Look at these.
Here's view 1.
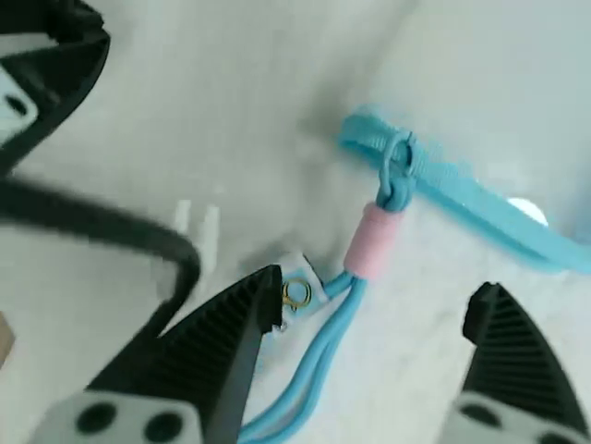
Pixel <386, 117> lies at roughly 17.9 cm from the camera.
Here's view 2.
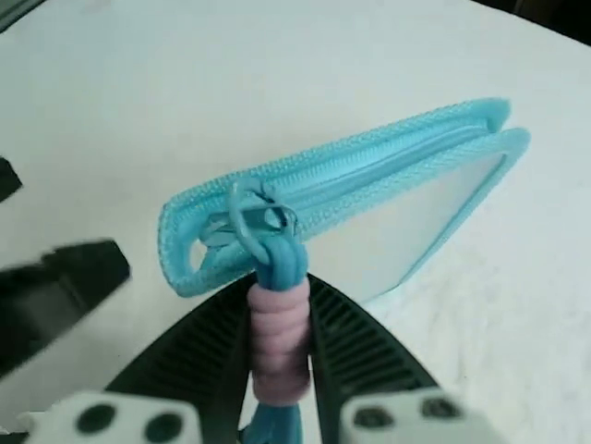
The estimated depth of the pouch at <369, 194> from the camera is 13.3 cm.
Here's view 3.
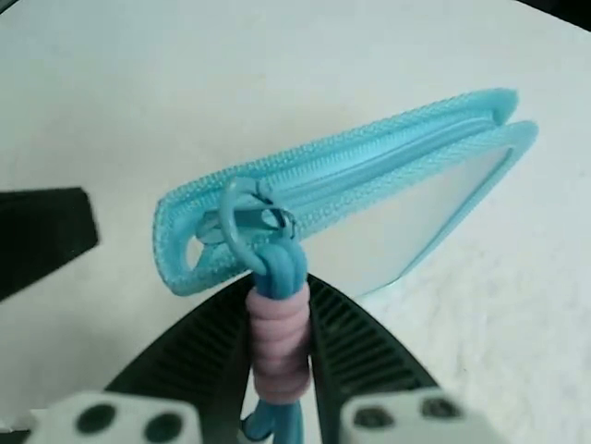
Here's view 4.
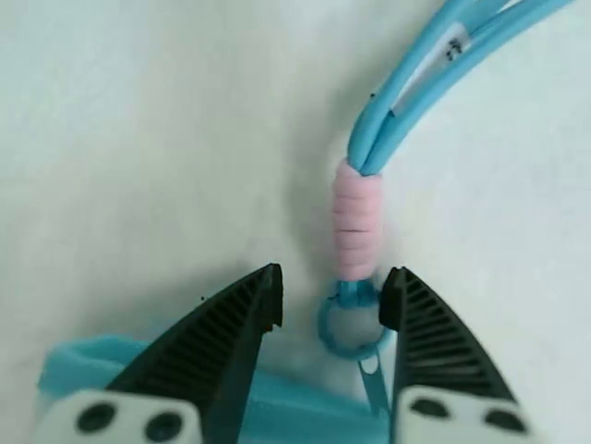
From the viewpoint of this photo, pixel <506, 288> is 14.7 cm away.
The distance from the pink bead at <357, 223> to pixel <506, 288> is 6.0 cm.
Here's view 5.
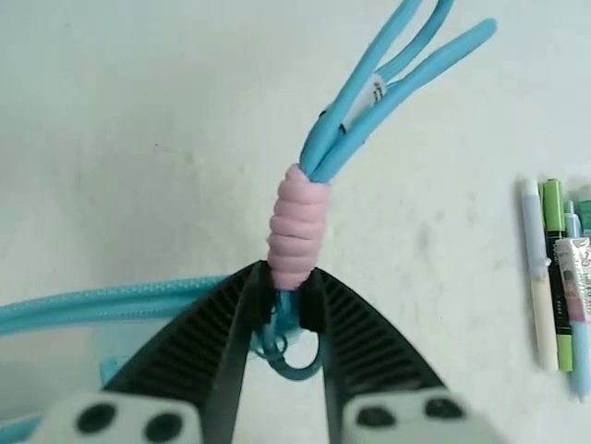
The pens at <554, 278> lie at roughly 30.7 cm from the camera.
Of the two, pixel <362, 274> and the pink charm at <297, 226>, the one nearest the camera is the pink charm at <297, 226>.
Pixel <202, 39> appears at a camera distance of 34.4 cm.
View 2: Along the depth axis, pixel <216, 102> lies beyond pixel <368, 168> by 27.4 cm.
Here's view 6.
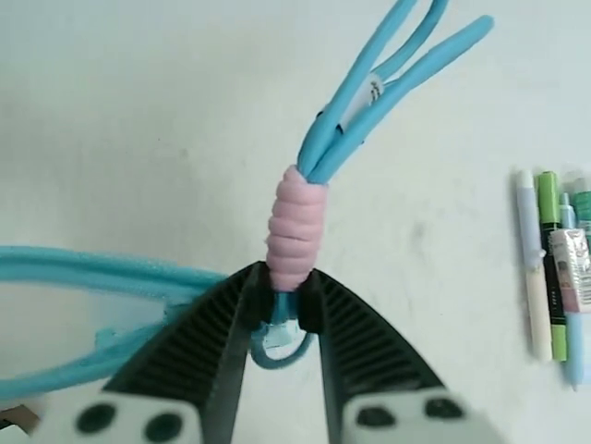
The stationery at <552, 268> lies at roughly 31.4 cm from the camera.
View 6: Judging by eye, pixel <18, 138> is 33.9 cm from the camera.
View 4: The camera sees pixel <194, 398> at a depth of 8.5 cm.
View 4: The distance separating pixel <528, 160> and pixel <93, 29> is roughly 16.8 cm.
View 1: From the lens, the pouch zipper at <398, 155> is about 16.4 cm away.
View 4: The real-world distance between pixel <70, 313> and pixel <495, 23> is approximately 16.9 cm.
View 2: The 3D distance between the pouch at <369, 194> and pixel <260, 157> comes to 25.5 cm.
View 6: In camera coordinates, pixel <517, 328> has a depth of 31.2 cm.
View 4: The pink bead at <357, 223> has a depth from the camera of 13.2 cm.
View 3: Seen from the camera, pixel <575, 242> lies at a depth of 31.1 cm.
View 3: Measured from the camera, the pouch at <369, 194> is 13.0 cm away.
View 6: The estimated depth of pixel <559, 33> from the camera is 33.9 cm.
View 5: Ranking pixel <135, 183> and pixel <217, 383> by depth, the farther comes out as pixel <135, 183>.
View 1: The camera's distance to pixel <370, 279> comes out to 17.7 cm.
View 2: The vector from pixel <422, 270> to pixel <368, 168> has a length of 20.4 cm.
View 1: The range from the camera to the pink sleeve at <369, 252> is 16.8 cm.
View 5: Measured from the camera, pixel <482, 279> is 31.3 cm away.
